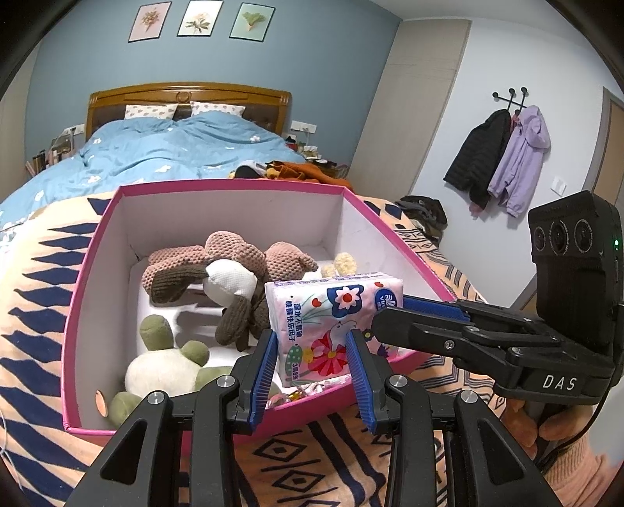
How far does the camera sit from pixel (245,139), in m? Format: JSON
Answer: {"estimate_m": 1.34}
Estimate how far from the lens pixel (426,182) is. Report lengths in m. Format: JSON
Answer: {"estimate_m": 1.58}
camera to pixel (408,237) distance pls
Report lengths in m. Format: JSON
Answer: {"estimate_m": 0.52}
